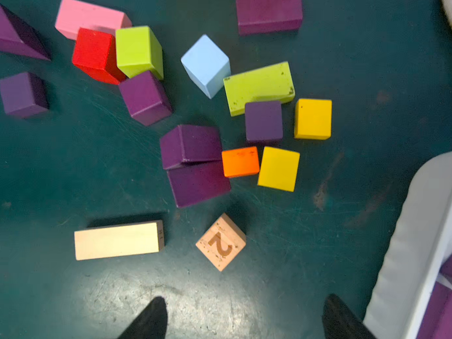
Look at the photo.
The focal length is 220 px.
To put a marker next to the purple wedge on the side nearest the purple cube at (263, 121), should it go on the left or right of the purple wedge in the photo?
left
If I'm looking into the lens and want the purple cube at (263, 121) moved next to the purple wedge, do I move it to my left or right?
left
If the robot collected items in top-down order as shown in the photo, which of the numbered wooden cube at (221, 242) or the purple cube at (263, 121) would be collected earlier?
the purple cube
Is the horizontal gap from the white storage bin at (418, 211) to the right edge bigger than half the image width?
no
